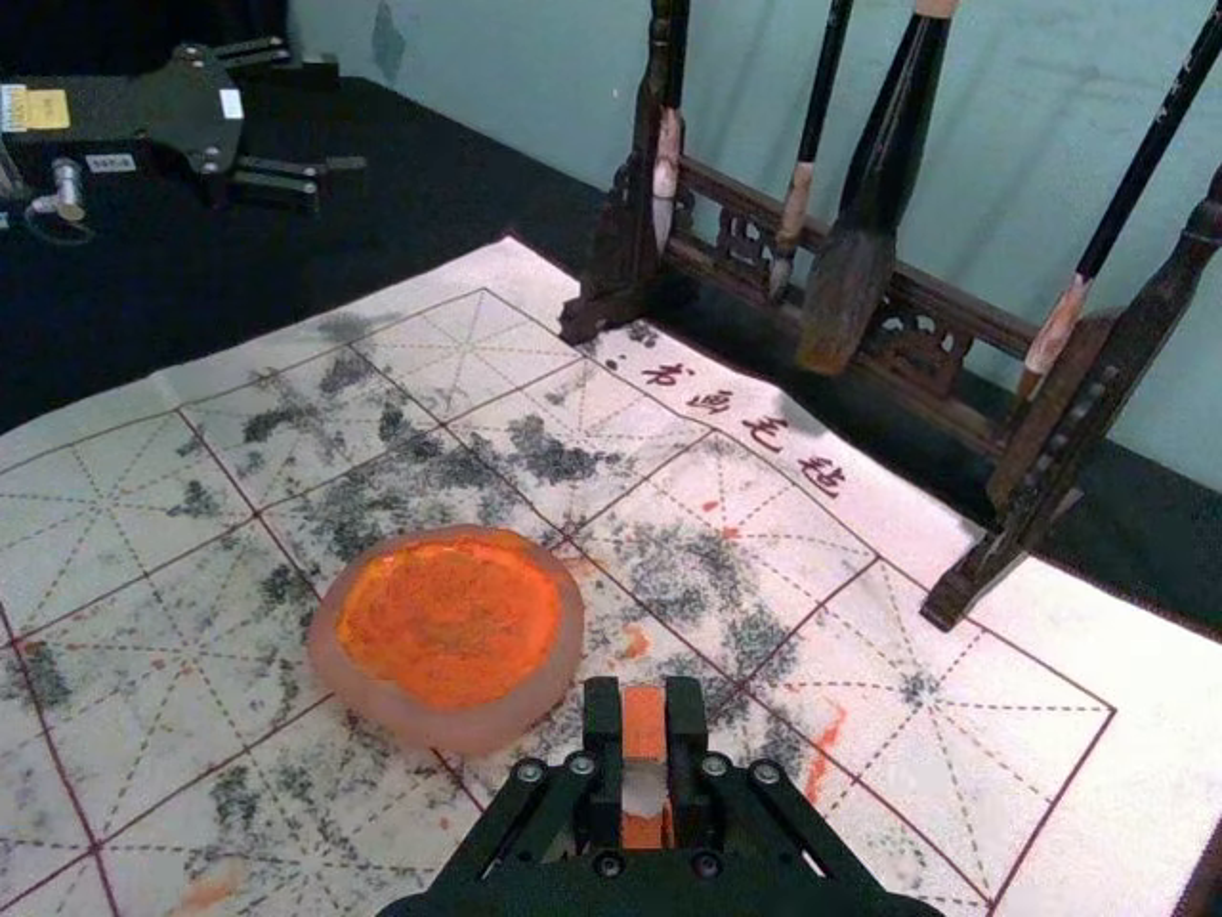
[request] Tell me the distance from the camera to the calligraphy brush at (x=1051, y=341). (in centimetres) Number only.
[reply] 25.9
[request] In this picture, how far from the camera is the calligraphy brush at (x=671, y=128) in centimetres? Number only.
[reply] 36.2
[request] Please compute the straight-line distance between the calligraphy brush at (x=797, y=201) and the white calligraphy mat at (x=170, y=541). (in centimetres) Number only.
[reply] 30.8
